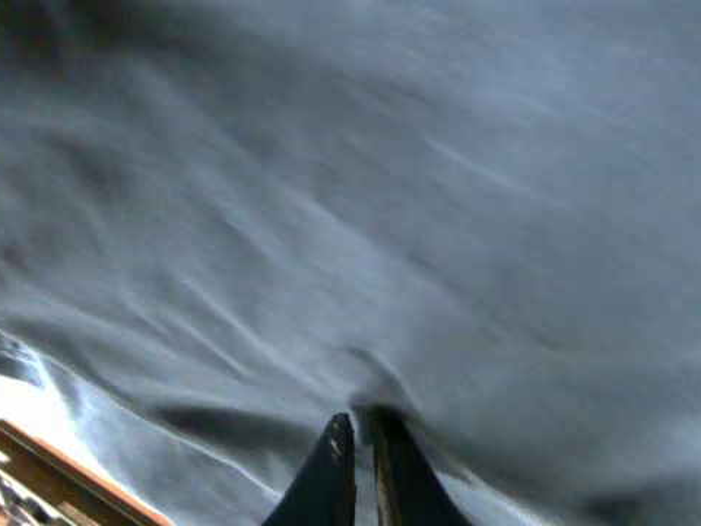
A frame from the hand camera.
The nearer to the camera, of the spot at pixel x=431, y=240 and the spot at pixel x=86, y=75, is the spot at pixel x=431, y=240.
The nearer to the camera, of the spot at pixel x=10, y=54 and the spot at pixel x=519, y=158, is the spot at pixel x=519, y=158.
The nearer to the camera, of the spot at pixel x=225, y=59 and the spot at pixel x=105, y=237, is the spot at pixel x=225, y=59.
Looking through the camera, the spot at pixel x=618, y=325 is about 70mm away.
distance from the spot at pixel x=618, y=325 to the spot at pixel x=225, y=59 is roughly 77mm
